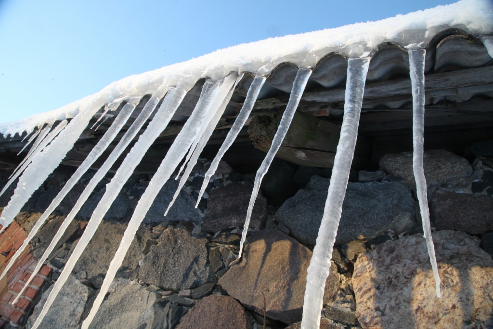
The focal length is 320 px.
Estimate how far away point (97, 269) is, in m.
1.566
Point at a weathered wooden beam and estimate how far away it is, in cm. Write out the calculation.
Location: (303, 140)
Endpoints: (248, 127), (369, 156)
Span in pixels = sqrt((369 - 248)**2 + (156 - 127)**2) = 124 px
Real span ~ 45.4 cm
Distance from the camera = focal length * real span / span in pixels = 320 * 45.4 / 124 = 117.2 cm
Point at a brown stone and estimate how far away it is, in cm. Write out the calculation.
Location: (275, 276)
Endpoints: (231, 267), (338, 289)
Span in pixels = sqrt((338 - 231)**2 + (289 - 267)**2) = 109 px
Real span ~ 42.4 cm
Distance from the camera = focal length * real span / span in pixels = 320 * 42.4 / 109 = 124.5 cm
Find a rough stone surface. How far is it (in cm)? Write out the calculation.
Location: (355, 211)
Endpoints: (275, 218), (413, 205)
Span in pixels = sqrt((413 - 275)**2 + (218 - 205)**2) = 139 px
Real span ~ 53.2 cm
Distance from the camera = focal length * real span / span in pixels = 320 * 53.2 / 139 = 122.5 cm
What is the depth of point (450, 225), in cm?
111.0
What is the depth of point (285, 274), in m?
1.222
